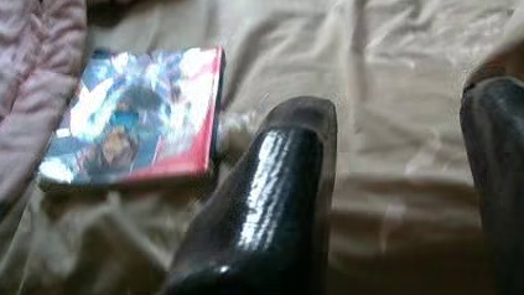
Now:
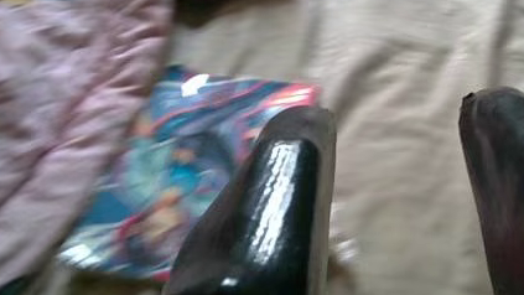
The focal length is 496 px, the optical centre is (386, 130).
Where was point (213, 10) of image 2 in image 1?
[122, 13]
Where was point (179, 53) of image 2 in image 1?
[99, 43]
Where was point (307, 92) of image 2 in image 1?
[216, 54]
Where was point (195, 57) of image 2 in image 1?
[114, 43]
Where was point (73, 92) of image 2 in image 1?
[14, 75]
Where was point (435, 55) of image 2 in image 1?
[314, 19]
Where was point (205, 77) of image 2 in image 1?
[128, 54]
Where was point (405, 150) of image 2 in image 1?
[300, 79]
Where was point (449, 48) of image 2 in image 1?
[324, 14]
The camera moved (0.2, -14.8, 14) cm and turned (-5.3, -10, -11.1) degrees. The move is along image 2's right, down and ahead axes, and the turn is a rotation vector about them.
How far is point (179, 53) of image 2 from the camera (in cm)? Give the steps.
Match in image 1: (99, 43)
Lens distortion: small
Corrected for the turn = (99, 43) rotated by (5.3, 10, 11.1) degrees = (224, -40)
Disparity in y = -40 − 53 = -93 px
Pixels from centre = -40 − 130 = -170 px
Depth = (focal length × move down − pixels from centre × move ahead) / disparity = (496 × (-14.8) − (-170) × 14) / (-93) = (-7340.8 − (-2380)) / (-93) = -4960.8 / (-93) = 53.3 cm
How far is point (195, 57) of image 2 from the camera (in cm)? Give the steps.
Match in image 1: (114, 43)
Lens distortion: small
Corrected for the turn = (114, 43) rotated by (5.3, 10, 11.1) degrees = (237, -38)
Disparity in y = -38 − 57 = -95 px
Pixels from centre = -38 − 130 = -168 px
Depth = (focal length × move down − pixels from centre × move ahead) / disparity = (496 × (-14.8) − (-168) × 14) / (-95) = (-7340.8 − (-2352)) / (-95) = -4988.8 / (-95) = 52.5 cm
